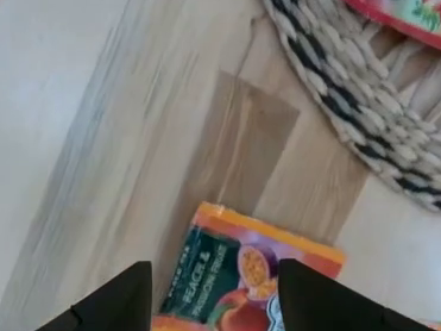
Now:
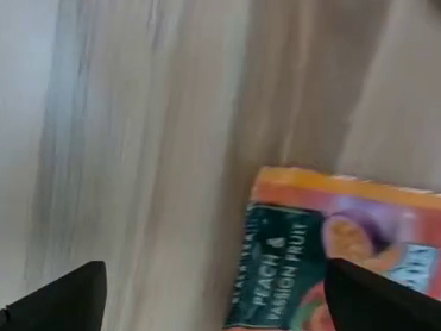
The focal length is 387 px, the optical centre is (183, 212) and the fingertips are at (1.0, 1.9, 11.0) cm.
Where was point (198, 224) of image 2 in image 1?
[154, 234]
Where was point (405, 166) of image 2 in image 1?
[298, 221]
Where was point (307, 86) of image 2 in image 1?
[240, 156]
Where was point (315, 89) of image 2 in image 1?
[245, 159]
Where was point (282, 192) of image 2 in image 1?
[214, 221]
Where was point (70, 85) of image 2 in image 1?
[86, 126]
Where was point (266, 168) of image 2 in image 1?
[206, 203]
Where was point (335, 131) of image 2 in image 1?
[255, 189]
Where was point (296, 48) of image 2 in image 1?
[236, 133]
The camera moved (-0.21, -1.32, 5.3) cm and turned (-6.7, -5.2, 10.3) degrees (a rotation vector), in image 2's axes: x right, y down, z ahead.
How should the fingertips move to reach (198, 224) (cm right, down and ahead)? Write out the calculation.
Same point in image 1: (154, 234)
Lens distortion: small
Without the rotation = (154, 234) rotated by (6.7, 5.2, -10.3) degrees = (189, 191)
Disparity in y = 191 - 224 = -33 px
Pixels from centre = 191 - 212 = -21 px
Depth = (focal length * move down - pixels from centre * move ahead) / disparity = (387 * (-1.32) - (-21) * 5.3) / (-33) = (-510.84 - (-111.3)) / (-33) = -399.54 / (-33) = 12.1 cm
Right of the camera = (x - centre x) * depth / focal length = (198 - 183) * 12.1 / 387 = 0.5 cm
Down from the camera = (y - centre y) * depth / focal length = (224 - 212) * 12.1 / 387 = 0.4 cm
Offset = (right, down, depth) - fingertips = (0.5, 0.4, 12.1) - (1.0, 1.9, 11.0) = (-0.5, -1.5, 1.1) cm
Between the fingers? no
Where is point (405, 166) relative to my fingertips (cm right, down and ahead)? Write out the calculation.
Same point in image 1: (298, 221)
Lens distortion: small
Without the rotation = (298, 221) rotated by (6.7, 5.2, -10.3) degrees = (334, 151)
Disparity in x = 334 - 405 = -71 px
Pixels from centre = 334 - 183 = 151 px
Depth = (focal length * move right - pixels from centre * move ahead) / disparity = (387 * (-0.21) - 151 * 5.3) / (-71) = (-81.27 - 800.3) / (-71) = -881.57 / (-71) = 12.4 cm
Right of the camera = (x - centre x) * depth / focal length = (405 - 183) * 12.4 / 387 = 7.1 cm
Down from the camera = (y - centre y) * depth / focal length = (166 - 212) * 12.4 / 387 = -1.5 cm
Offset = (right, down, depth) - fingertips = (7.1, -1.5, 12.4) - (1.0, 1.9, 11.0) = (6.1, -3.4, 1.4) cm
Between the fingers? no
